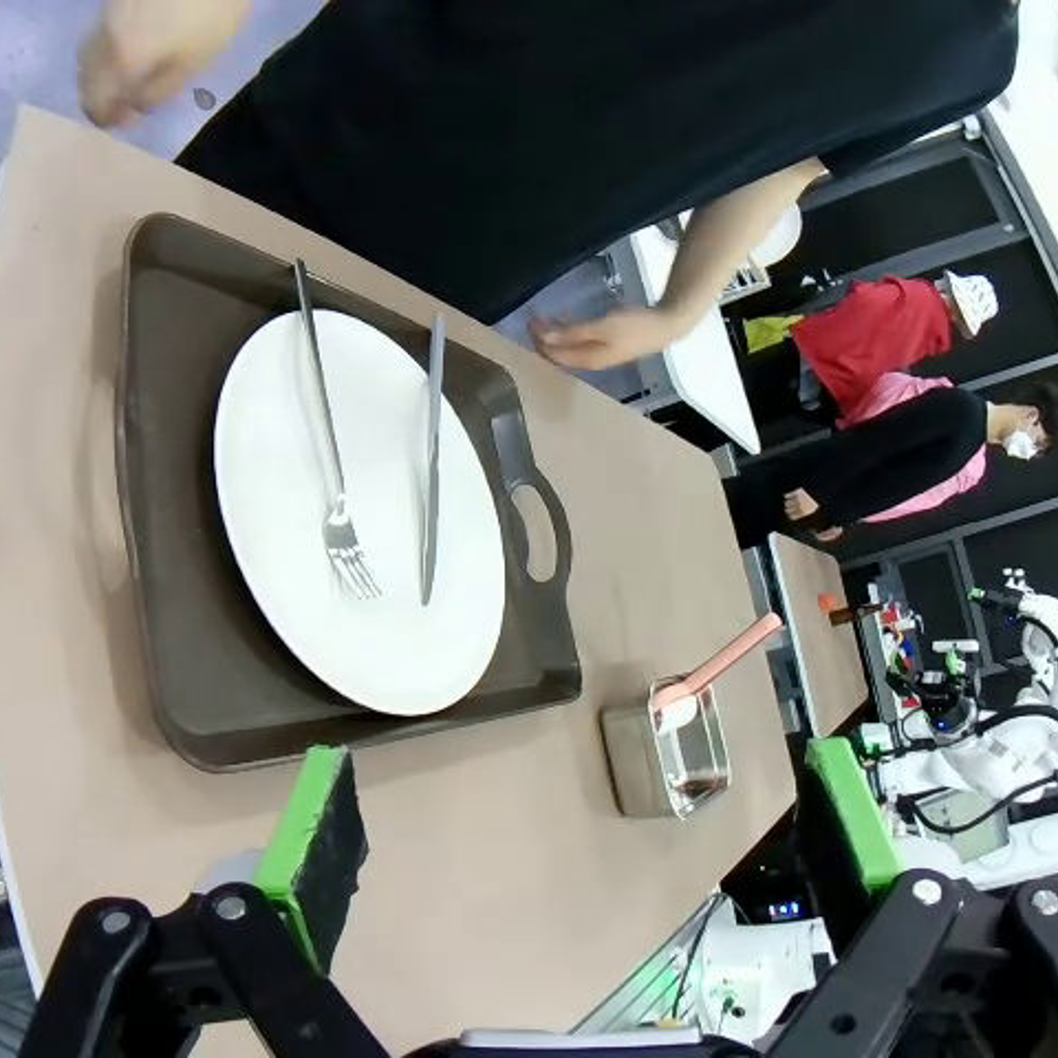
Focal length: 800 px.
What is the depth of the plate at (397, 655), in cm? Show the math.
Actual size ≈ 24.8 cm
Edges: (281, 319), (437, 708)
Size in pixels = √((437 − 281)² + (708 − 319)²) = 419 px
Depth = focal length × actual size ÷ size in pixels = 800 × 24.8 ÷ 419 = 47.4 cm
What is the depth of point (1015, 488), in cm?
396.2
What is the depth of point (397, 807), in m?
0.445
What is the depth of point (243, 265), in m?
0.427
